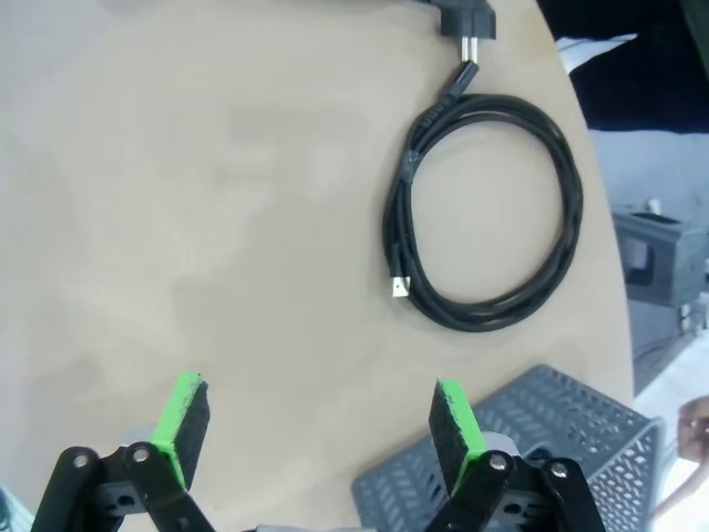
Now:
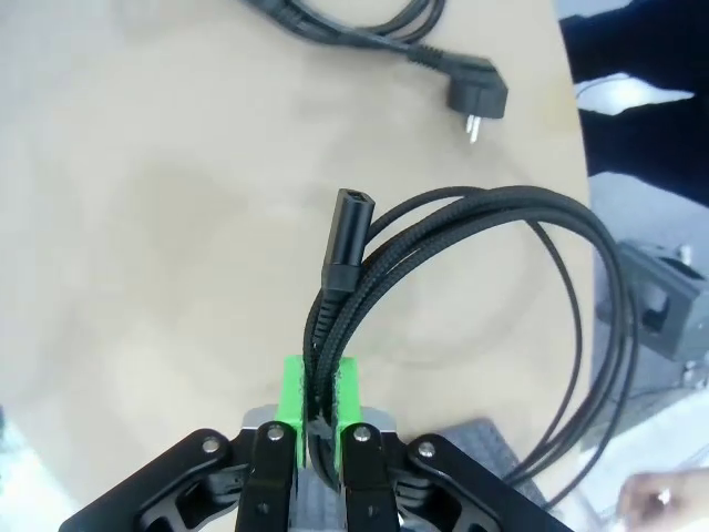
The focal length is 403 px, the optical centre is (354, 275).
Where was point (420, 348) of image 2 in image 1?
[465, 295]
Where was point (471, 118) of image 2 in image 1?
[466, 44]
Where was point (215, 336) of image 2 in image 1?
[241, 327]
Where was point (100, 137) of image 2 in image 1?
[84, 121]
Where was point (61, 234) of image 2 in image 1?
[45, 242]
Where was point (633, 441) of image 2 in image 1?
[649, 400]
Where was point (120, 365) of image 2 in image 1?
[131, 391]
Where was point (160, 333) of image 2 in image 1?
[174, 338]
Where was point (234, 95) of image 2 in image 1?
[229, 53]
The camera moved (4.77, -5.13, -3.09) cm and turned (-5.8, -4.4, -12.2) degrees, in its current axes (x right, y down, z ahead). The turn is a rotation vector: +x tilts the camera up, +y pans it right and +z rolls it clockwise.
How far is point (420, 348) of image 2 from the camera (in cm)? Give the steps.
Match in image 1: (465, 295)
Lens distortion: small
With the camera's turn undone = (465, 295) rotated by (5.8, 4.4, 12.2) degrees = (496, 281)
Shift in x = 496 - 420 = 76 px
Pixels from centre = 496 - 354 = 142 px
Depth = (focal length × move right - pixels from centre × move ahead) / shift = (403 × 4.77 - 142 × (-3.09)) / 76 = (1922.31 - (-438.78)) / 76 = 2361.09 / 76 = 31.1 cm
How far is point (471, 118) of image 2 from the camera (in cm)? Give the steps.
Match in image 1: (466, 44)
Lens distortion: too large to triangulate
Depth by eye ≈ 22.6 cm
